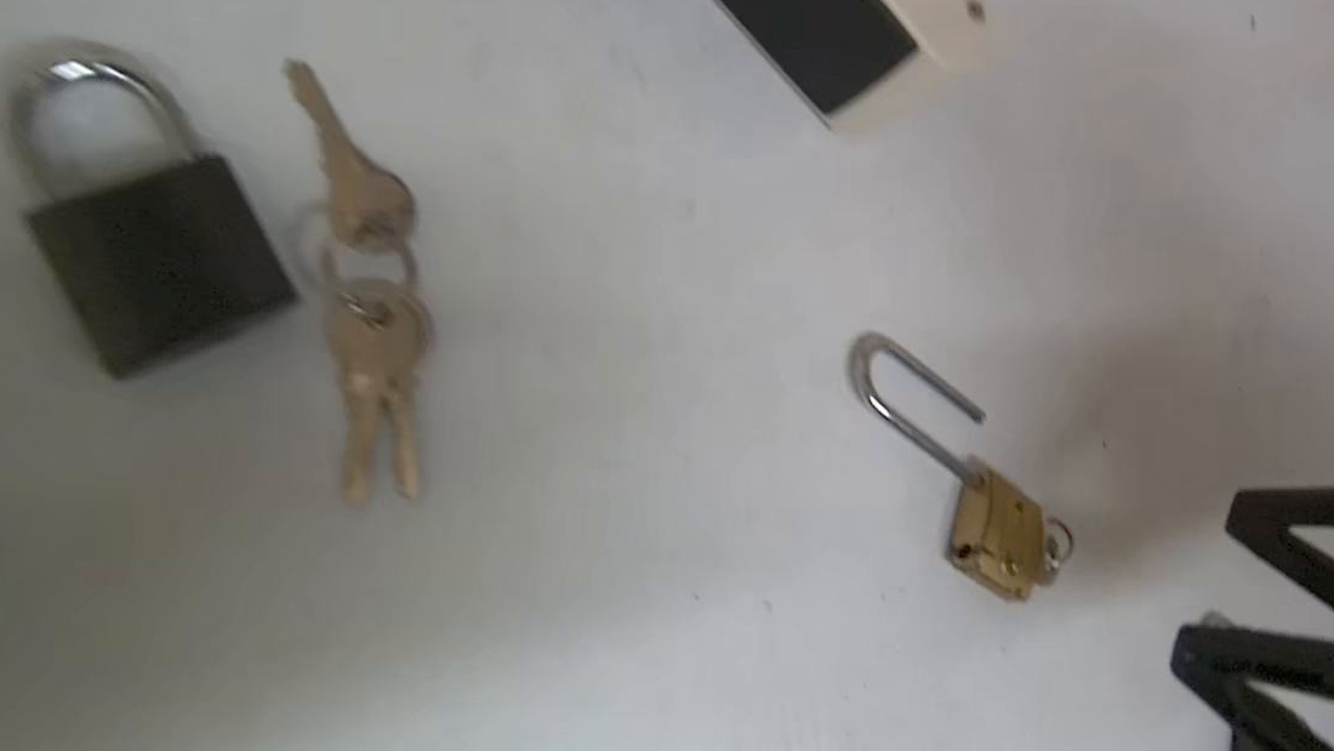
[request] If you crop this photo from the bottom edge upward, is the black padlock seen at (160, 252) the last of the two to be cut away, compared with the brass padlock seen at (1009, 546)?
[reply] yes
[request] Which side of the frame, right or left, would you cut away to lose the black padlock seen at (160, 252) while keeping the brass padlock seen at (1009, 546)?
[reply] left
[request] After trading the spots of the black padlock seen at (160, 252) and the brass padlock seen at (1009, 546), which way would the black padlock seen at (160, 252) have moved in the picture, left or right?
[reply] right
